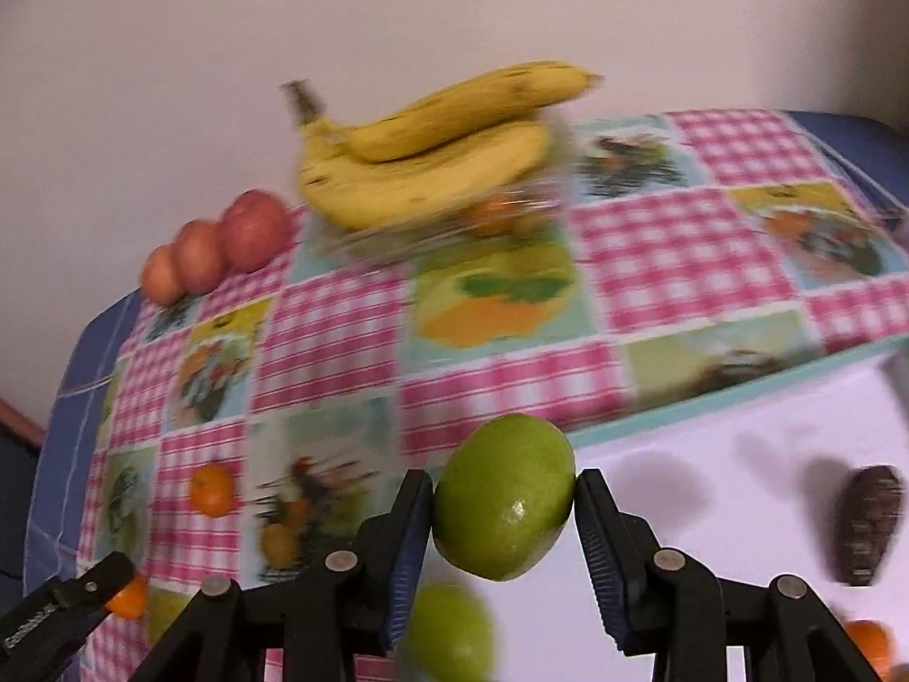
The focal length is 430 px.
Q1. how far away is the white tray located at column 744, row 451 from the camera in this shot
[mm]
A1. The white tray located at column 744, row 451 sits about 176 millimeters away.

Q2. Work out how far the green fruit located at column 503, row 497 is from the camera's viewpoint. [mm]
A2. The camera is 104 millimeters from the green fruit located at column 503, row 497.

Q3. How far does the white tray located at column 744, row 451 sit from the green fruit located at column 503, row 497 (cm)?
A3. Roughly 13.7 centimeters in a straight line.

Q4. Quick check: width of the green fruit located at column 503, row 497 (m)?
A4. I'd say 0.036 meters.

